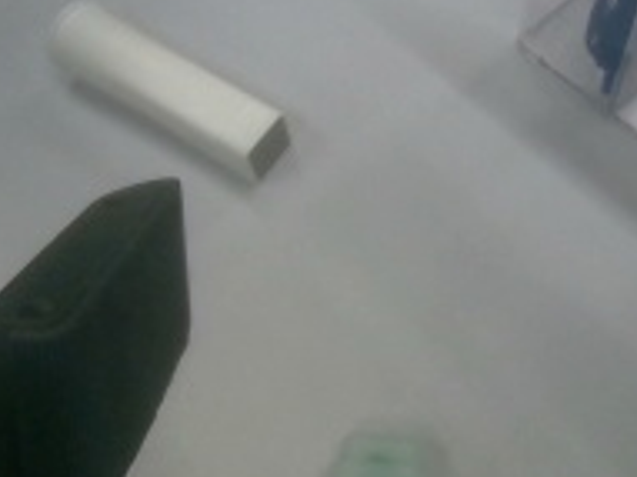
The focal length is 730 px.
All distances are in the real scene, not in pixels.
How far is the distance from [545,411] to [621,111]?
0.316 feet

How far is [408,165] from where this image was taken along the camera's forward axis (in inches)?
9.05

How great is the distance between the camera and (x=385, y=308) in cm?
21.1

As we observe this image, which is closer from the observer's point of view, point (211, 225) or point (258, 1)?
point (211, 225)

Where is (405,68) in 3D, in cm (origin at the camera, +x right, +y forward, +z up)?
(3.0, 24.6, 5.9)

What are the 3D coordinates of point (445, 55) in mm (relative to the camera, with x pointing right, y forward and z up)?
(44, 246, 64)

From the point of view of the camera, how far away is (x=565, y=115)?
229mm

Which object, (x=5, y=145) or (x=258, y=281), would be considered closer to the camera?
(x=258, y=281)

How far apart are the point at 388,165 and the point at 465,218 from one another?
31 millimetres

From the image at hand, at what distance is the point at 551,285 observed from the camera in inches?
8.13

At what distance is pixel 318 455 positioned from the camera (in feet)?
0.65

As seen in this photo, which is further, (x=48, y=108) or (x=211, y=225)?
(x=48, y=108)

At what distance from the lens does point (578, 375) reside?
195 millimetres

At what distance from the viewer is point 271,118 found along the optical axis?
0.723 ft

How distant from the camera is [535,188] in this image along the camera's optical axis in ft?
0.72

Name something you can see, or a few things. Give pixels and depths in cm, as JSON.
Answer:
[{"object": "white tube", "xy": [168, 88], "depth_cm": 23.1}]

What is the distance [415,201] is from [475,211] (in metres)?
0.02

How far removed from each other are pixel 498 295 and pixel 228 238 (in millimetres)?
84
